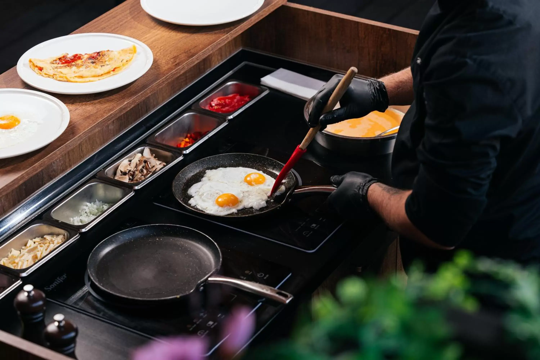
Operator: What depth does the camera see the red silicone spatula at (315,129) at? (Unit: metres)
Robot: 2.074 metres
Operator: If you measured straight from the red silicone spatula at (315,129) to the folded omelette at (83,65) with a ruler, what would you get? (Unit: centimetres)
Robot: 49.1 centimetres
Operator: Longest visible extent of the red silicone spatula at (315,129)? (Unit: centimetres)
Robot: 31.3 centimetres
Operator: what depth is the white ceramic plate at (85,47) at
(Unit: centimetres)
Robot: 211.0 centimetres
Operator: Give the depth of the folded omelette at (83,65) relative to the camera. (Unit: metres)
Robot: 2.024 metres
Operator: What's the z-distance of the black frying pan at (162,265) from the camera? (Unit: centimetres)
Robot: 190.1 centimetres
